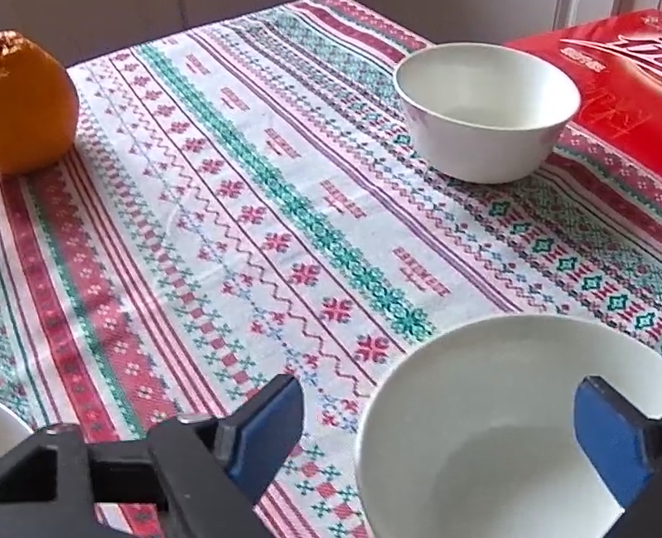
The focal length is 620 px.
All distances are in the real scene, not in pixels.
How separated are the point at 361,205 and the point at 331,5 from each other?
312mm

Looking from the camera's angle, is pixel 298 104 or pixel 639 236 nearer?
pixel 639 236

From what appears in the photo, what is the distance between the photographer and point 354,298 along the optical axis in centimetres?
30.8

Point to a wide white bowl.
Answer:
(490, 446)

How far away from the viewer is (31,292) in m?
0.312

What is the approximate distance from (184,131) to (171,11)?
776mm

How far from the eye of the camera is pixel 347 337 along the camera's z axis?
289 mm

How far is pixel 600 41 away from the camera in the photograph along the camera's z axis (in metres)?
0.541

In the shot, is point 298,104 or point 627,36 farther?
point 627,36

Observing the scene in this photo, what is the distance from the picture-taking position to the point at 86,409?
0.862ft

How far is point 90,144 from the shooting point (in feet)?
1.335

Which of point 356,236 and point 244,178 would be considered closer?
point 356,236

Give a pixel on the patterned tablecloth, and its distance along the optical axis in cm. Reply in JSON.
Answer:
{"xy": [249, 215], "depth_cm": 35.3}

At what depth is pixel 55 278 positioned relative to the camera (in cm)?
32.0

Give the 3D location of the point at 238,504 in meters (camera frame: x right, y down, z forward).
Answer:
(-0.013, 0.032, 0.079)

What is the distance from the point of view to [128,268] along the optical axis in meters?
0.325

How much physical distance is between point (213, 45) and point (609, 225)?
1.194ft

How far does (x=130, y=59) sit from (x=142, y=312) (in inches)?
11.58

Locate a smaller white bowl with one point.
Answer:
(487, 109)

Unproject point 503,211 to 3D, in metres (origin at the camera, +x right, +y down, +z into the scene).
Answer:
(0.100, -0.033, 0.348)
